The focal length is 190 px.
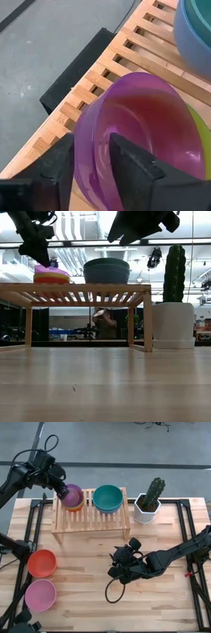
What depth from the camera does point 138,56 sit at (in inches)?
10.26

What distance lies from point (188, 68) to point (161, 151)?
14.1 cm

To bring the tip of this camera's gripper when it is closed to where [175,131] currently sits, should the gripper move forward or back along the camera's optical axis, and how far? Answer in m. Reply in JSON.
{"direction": "forward", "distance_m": 0.054}

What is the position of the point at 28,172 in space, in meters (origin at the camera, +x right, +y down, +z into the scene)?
(-0.025, 0.022, 0.058)

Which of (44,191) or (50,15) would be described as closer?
(44,191)

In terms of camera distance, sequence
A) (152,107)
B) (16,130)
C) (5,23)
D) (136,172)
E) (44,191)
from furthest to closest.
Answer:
(5,23) → (16,130) → (152,107) → (136,172) → (44,191)

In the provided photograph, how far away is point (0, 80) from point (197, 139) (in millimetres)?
1362

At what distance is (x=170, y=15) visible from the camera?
28.3cm

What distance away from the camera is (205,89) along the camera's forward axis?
0.25 m

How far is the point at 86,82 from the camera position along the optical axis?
24.4cm

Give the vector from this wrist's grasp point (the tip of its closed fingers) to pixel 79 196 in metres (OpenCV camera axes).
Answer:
(-0.022, 0.082, 0.100)

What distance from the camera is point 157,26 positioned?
0.905 ft

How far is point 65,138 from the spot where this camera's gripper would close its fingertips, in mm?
21

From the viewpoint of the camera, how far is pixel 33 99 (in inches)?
47.69

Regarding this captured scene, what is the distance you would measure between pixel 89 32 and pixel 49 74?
447 mm

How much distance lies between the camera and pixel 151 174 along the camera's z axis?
0.06 metres

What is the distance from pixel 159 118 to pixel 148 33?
0.17 m

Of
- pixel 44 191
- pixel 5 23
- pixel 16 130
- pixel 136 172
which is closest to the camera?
pixel 44 191

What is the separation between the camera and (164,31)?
0.902 feet

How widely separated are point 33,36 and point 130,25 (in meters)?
1.31

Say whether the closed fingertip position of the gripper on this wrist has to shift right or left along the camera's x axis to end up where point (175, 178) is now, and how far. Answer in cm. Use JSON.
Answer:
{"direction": "right", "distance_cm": 2.9}

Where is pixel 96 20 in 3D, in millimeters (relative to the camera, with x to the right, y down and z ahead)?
(-69, -647, 1451)

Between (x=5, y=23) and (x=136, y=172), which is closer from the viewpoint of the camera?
(x=136, y=172)

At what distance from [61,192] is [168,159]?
0.12 m

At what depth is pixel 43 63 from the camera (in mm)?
1304

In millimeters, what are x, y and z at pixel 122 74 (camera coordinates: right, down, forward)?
(20, -40, 251)
